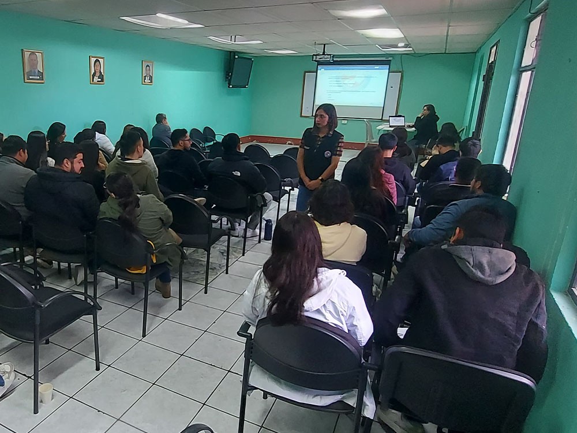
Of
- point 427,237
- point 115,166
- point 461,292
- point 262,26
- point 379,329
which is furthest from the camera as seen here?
point 262,26

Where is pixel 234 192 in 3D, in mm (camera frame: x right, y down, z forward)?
(-493, -219, 3475)

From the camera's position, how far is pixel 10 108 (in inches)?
201

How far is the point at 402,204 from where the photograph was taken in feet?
12.5

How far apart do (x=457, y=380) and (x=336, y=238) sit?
3.22 feet

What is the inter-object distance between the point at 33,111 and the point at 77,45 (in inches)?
50.8

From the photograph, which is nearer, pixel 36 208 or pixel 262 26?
pixel 36 208

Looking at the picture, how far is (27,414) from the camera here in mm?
1820

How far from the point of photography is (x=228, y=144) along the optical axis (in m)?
3.60

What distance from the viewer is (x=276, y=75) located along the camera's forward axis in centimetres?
1094

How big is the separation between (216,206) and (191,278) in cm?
75

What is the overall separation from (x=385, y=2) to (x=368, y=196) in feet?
7.38

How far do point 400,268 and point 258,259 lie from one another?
1461mm

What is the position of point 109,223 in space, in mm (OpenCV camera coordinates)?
(-1053, 39, 2240)

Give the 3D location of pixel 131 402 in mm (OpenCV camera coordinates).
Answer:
(-797, 946, 1933)

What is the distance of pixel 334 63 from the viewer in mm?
9617

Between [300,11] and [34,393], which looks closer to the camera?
[34,393]

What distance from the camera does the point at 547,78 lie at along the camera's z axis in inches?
91.7

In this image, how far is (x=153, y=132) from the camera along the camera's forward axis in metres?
7.07

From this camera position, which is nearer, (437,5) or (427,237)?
(427,237)

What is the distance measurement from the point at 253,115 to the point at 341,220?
391 inches

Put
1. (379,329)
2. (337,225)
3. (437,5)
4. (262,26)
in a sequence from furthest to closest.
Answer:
(262,26)
(437,5)
(337,225)
(379,329)

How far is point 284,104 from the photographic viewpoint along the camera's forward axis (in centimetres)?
1103
